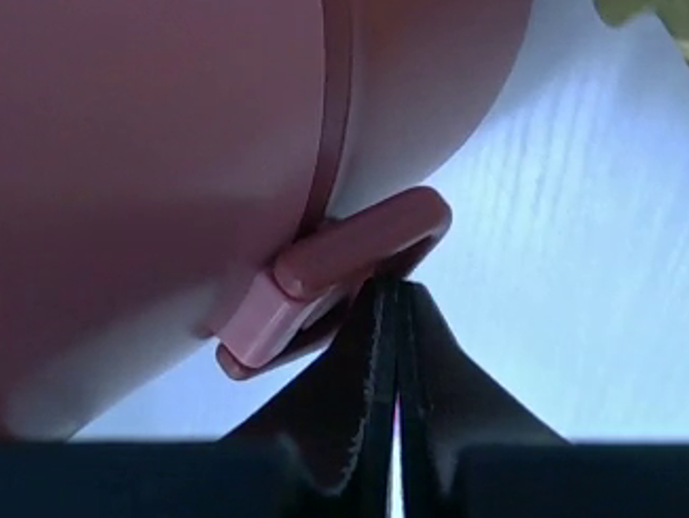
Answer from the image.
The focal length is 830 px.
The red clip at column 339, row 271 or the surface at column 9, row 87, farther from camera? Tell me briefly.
Looks like the red clip at column 339, row 271.
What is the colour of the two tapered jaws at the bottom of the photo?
The jaws are black.
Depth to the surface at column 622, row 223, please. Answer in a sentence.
I'd say 20.1 cm.
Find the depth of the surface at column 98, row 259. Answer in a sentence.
The camera is 9.3 cm from the surface at column 98, row 259.
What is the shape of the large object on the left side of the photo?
The large object has a rounded, curved shape.
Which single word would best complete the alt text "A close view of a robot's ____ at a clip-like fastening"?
Gripper
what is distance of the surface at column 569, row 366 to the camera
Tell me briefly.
Close to 22.7 cm.
